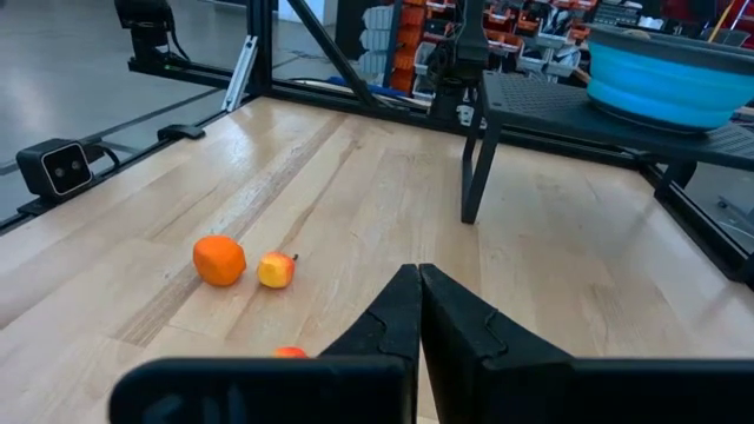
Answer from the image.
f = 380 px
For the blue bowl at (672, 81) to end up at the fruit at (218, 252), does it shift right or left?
Left
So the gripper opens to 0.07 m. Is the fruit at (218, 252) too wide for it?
No
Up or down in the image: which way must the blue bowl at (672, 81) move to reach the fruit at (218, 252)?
Down
